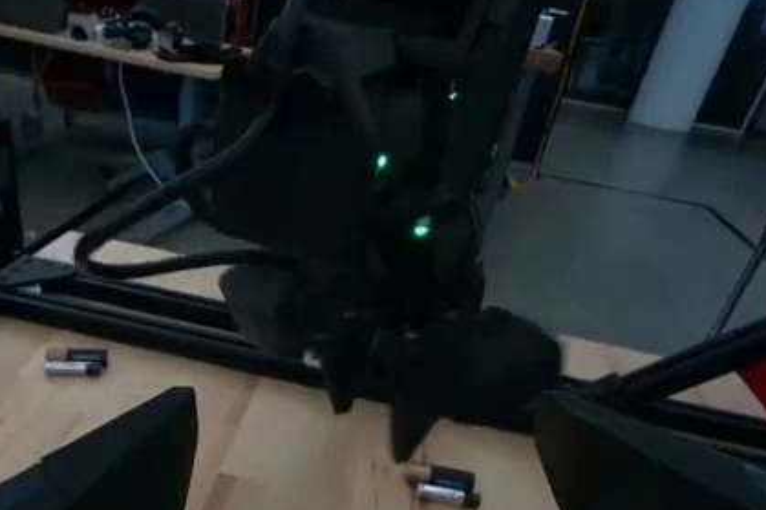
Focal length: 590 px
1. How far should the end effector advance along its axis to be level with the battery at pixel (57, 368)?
32.8 cm
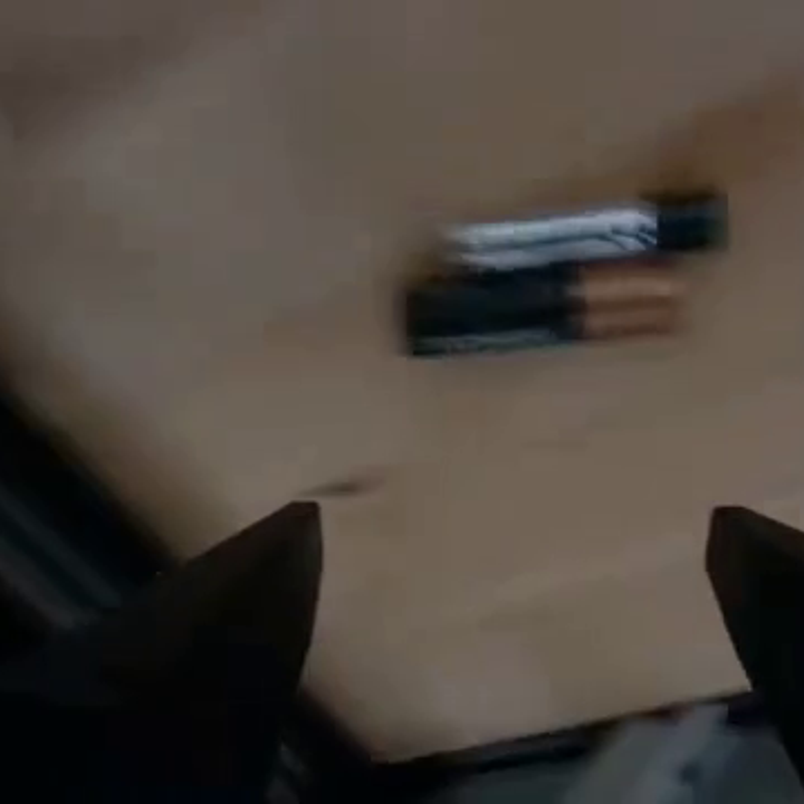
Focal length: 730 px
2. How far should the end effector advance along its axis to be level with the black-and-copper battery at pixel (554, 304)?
3.3 cm
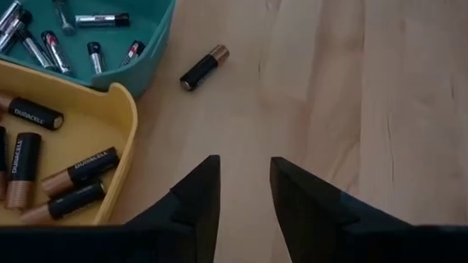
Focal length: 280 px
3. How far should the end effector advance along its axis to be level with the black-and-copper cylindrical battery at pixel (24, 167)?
5.5 cm
